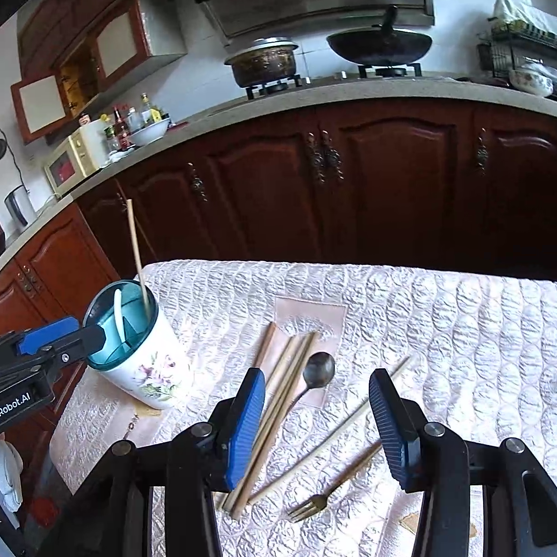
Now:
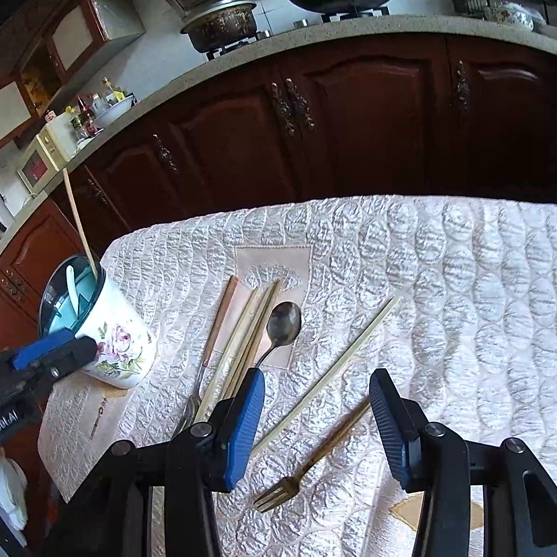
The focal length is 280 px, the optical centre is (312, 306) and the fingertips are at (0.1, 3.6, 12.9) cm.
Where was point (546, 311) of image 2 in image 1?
[532, 372]
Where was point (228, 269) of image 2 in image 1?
[268, 315]
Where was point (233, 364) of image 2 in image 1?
[273, 400]
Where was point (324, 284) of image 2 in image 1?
[355, 339]
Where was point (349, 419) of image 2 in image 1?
[370, 450]
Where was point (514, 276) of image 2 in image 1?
[509, 343]
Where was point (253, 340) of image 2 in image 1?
[292, 382]
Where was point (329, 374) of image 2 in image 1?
[355, 414]
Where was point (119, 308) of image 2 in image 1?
[169, 340]
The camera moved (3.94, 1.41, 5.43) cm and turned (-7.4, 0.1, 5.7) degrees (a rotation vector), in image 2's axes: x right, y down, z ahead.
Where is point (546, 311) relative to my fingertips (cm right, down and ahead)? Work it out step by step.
In image 1: (532, 372)
Lens distortion: too large to triangulate
Estimated depth: about 18.8 cm
Right of the camera: about 21.2 cm
Down from the camera: about 0.5 cm
From the fingertips = (right, down, depth) - fingertips = (21.2, 0.5, 18.8) - (0.1, 3.6, 12.9) = (21.1, -3.1, 5.9) cm
If I closed now, would that point be between the fingertips? no
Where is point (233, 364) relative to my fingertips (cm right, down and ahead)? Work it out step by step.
In image 1: (273, 400)
Lens distortion: small
Without the rotation = (273, 400) rotated by (7.4, -0.1, -5.7) degrees = (281, 365)
Parallax in x = 281 - 233 = 48 px
Pixels from centre = 281 - 312 = -31 px
Depth = (focal length * move right - pixels from centre * move ahead) / parallax = (280 * 3.94 - (-31) * 5.43) / 48 = (1103.2 - (-168.33)) / 48 = 1271.53 / 48 = 26.5 cm
Right of the camera: about -7.8 cm
Down from the camera: about 5.7 cm
From the fingertips = (right, down, depth) - fingertips = (-7.8, 5.7, 26.5) - (0.1, 3.6, 12.9) = (-7.9, 2.1, 13.6) cm
If I closed now, would that point be between the fingertips? no
